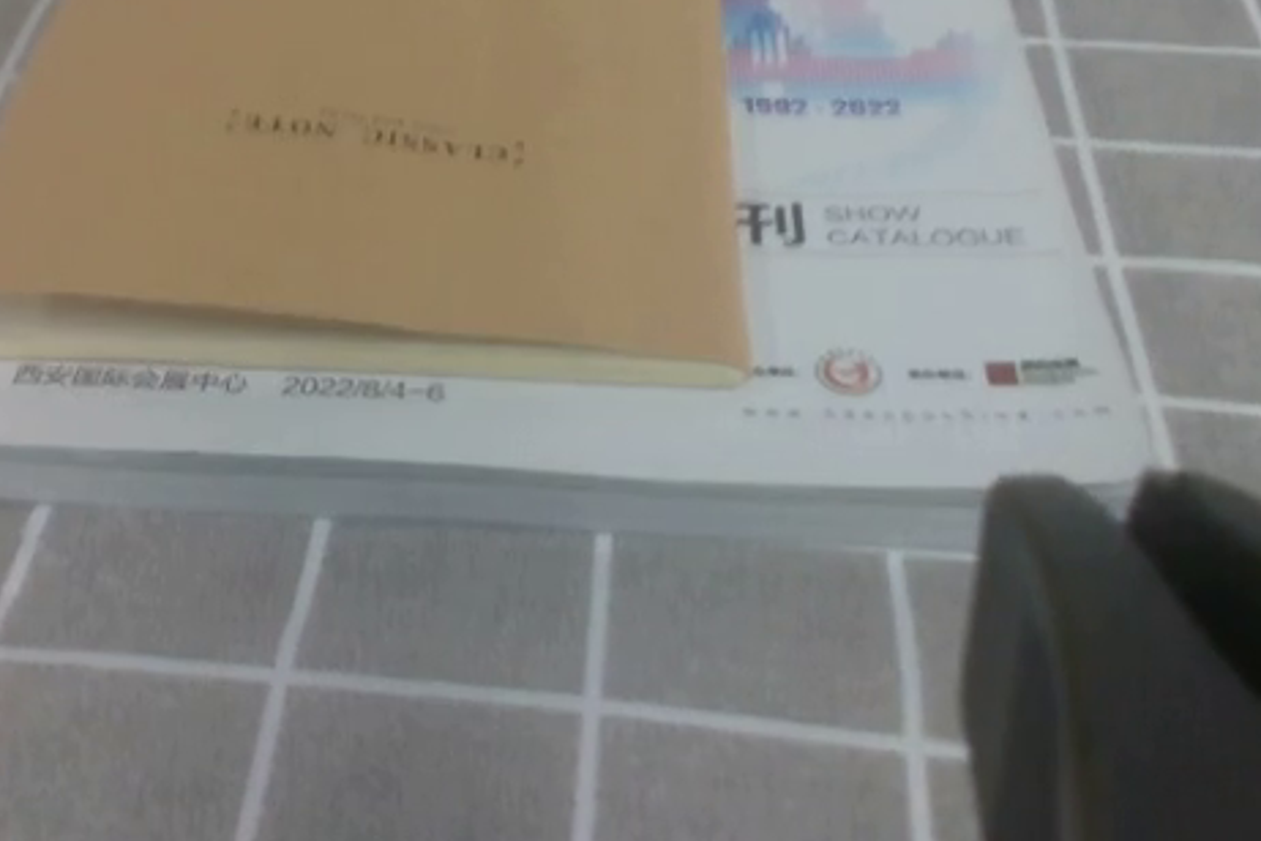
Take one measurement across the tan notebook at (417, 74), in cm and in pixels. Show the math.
Physical size ≈ 13.9 cm
Opposite edges: (33, 59), (721, 87)
Apparent size = √((721 - 33)² + (87 - 59)²) = 689 px
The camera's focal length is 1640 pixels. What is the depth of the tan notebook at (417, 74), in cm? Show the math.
Depth = focal length × physical size / apparent size = 1640 × 13.9 / 689 = 33.1 cm
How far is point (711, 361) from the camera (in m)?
0.28
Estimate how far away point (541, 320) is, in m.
0.28
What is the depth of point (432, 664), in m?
0.25
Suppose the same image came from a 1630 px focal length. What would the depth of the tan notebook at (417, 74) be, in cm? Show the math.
Depth = focal length × physical size / apparent size = 1630 × 13.9 / 689 = 32.9 cm
